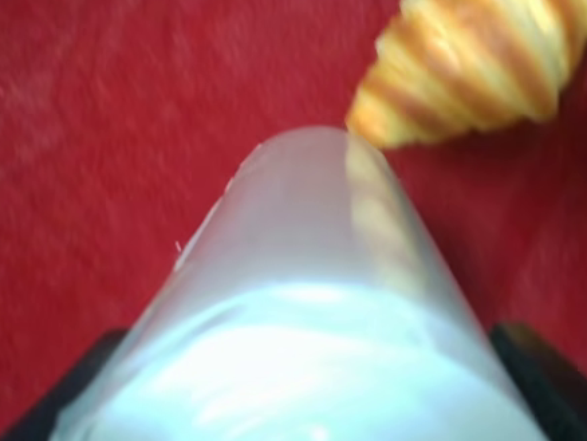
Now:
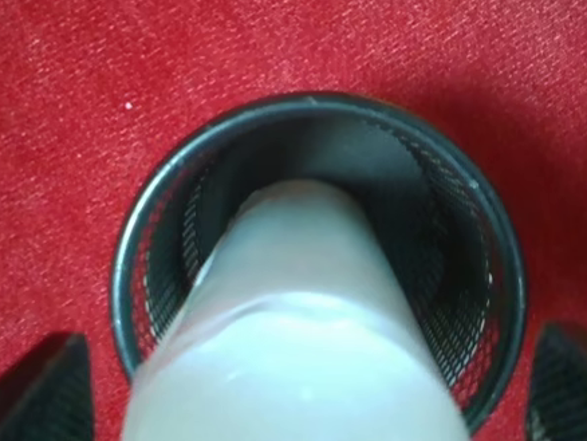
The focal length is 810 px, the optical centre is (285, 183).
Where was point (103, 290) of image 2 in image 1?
hidden
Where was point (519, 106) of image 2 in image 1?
[445, 240]
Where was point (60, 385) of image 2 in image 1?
on the gripper
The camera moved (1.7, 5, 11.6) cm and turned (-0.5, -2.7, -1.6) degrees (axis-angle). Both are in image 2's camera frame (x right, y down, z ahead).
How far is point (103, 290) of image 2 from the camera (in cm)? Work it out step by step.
Match in image 1: hidden, so can't triangulate
Estimated depth: about 27.2 cm
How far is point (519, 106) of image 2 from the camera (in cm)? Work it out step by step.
Match in image 1: (445, 240)
Lens distortion: small
With the camera's turn undone = (445, 240) rotated by (0.5, 2.7, 1.6) degrees = (483, 238)
Shift in y = 238 - 106 = 132 px
Pixels from centre = 238 - 183 = 55 px
Depth = (focal length * move down - pixels from centre * move ahead) / shift = (810 * 5 - 55 * 11.6) / 132 = (4050 - 638) / 132 = 3412 / 132 = 25.8 cm
